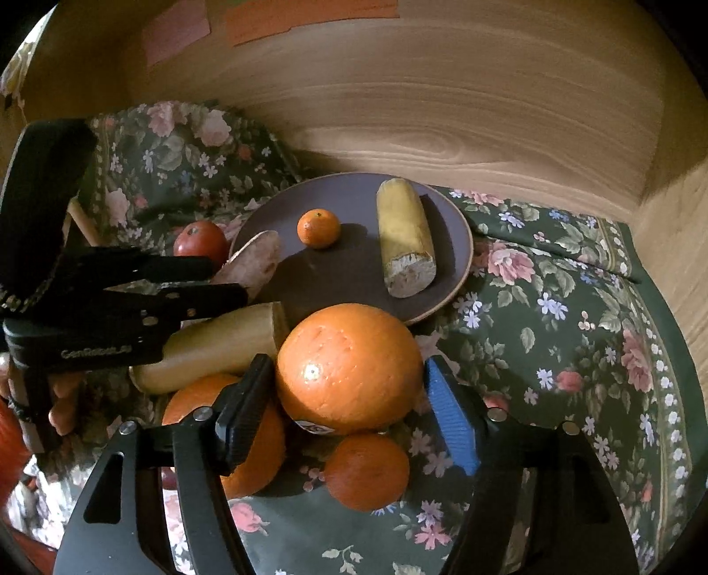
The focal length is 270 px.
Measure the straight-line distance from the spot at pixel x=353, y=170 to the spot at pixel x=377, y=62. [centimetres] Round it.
Roughly 14 cm

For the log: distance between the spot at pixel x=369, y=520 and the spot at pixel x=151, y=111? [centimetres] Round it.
Roughly 40 cm

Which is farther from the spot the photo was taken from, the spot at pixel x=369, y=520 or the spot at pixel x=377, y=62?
The spot at pixel x=377, y=62

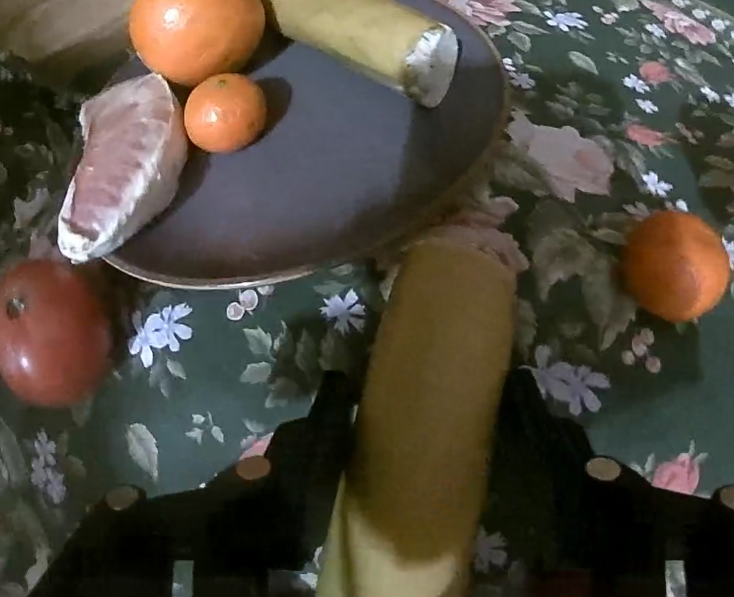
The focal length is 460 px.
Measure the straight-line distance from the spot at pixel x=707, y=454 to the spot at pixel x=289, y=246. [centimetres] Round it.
Roughly 15 cm

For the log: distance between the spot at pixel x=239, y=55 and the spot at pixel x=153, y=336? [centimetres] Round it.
Roughly 12 cm

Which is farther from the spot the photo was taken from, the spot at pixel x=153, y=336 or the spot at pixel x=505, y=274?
The spot at pixel x=153, y=336

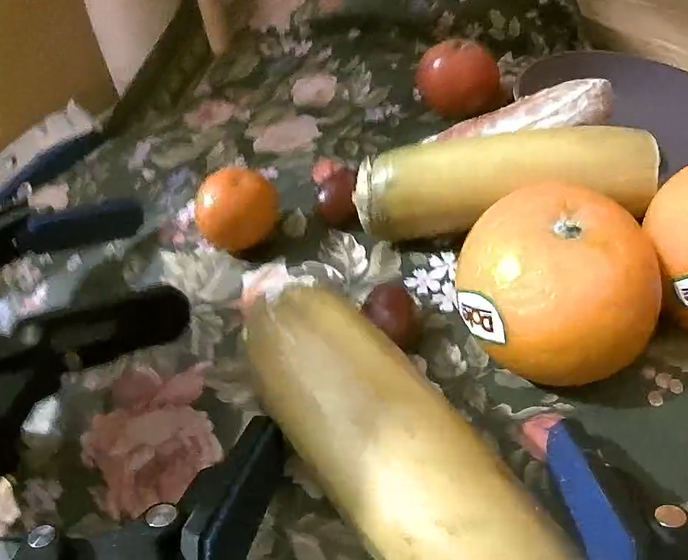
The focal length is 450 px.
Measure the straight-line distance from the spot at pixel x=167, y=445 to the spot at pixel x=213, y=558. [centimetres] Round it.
Roughly 7 cm

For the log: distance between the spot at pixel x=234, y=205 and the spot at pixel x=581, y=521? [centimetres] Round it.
Roughly 15 cm

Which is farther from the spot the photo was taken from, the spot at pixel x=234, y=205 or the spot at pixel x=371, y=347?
The spot at pixel x=234, y=205

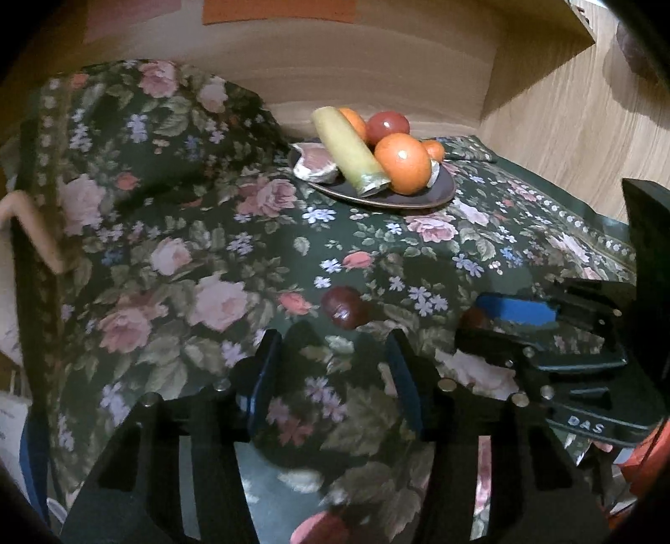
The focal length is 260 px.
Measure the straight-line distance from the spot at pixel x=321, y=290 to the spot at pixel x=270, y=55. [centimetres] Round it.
Roughly 32 cm

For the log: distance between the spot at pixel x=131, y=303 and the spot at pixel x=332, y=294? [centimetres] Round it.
Roughly 14 cm

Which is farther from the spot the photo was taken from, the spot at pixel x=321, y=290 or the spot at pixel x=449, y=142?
The spot at pixel x=449, y=142

